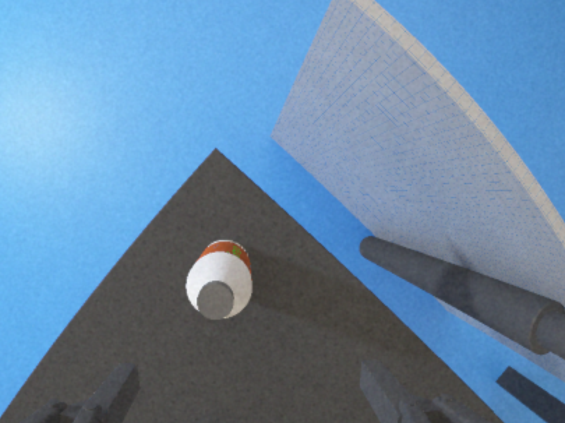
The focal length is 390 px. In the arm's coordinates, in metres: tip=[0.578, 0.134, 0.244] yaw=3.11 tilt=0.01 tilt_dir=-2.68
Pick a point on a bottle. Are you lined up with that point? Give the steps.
Bottle: at (216, 272)
Where the gripper would land: (246, 285)
Gap right in the image ≈ -0.025 m
Gap up in the image ≈ 0.015 m
Image right, in the arm's axes = (cos(yaw), sin(yaw)) = (cos(3.11), sin(3.11)) = (-1.000, 0.032)
Image up, in the arm's axes = (-sin(yaw), cos(yaw)) = (-0.032, -1.000)
Move = gap right * image right + gap up * image up = -0.025 * (-1.000, 0.032) + 0.015 * (-0.032, -1.000) = (0.025, -0.016) m
Goal = tip + move = (0.578, 0.134) + (0.025, -0.016) = (0.603, 0.118) m
Length of the move = sqrt(0.025^2 + (-0.016)^2) = 0.030 m
Lined up (within 0.02 m)? 0.030 >= 0.02, so no
